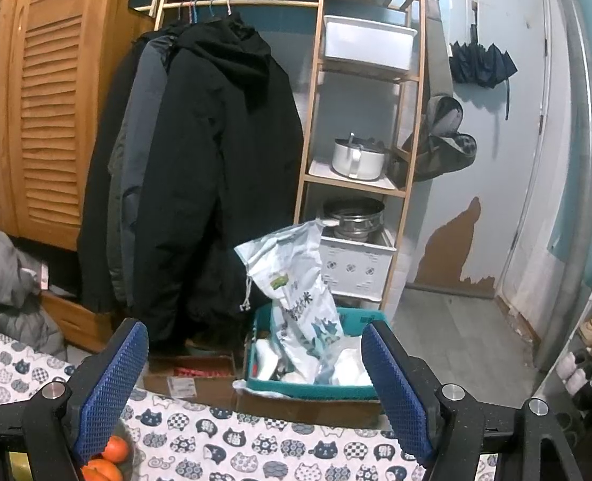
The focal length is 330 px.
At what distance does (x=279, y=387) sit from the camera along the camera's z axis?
0.63 m

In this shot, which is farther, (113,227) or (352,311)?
(352,311)

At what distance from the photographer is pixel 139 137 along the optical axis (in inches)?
24.41

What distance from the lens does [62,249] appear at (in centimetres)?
96.4

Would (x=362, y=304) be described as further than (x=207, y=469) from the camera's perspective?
Yes

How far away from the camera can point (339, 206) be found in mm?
1029

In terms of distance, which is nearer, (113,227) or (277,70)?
(113,227)

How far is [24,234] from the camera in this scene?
2.628ft

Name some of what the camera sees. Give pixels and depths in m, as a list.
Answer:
- cloth (270, 476): 0.416 m
- wooden shelf (351, 184): 0.846 m

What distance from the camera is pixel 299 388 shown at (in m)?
0.63

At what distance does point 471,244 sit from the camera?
1688 mm

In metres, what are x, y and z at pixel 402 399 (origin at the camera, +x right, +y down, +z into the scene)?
(0.031, 0.044, 0.081)

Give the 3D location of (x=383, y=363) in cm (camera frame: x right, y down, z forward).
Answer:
(2.8, 3.8, 9.5)

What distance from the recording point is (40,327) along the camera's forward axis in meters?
0.84

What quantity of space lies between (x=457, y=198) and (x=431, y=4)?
1086 millimetres

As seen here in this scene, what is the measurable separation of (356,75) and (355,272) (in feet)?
2.04

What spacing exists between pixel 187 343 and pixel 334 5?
4.068 ft

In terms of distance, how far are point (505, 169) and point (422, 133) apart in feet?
3.46
